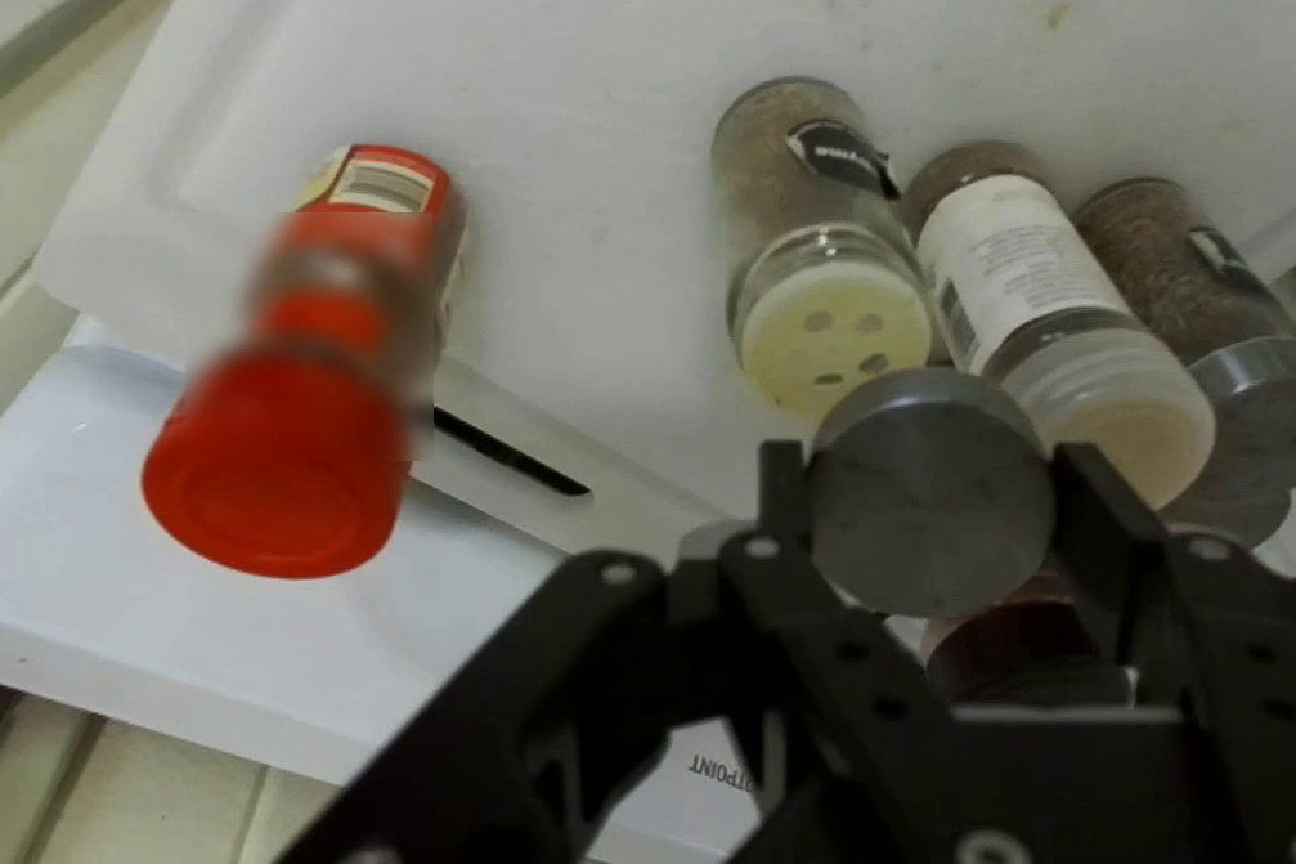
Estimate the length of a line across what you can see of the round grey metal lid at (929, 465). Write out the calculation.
Physical span: about 4.4 cm
Edge pixels: (923, 368), (940, 616)
Span in pixels = sqrt((940 - 923)^2 + (616 - 368)^2) = 249 px
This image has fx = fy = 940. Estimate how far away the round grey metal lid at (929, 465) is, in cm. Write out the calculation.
Distance from the camera = focal length * physical span / span in pixels = 940 * 4.4 / 249 = 16.6 cm
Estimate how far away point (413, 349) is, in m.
0.211
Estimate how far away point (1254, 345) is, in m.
0.214
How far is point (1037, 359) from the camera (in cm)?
19.5
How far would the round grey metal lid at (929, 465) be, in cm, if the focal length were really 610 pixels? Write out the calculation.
Distance from the camera = focal length * physical span / span in pixels = 610 * 4.4 / 249 = 10.8 cm
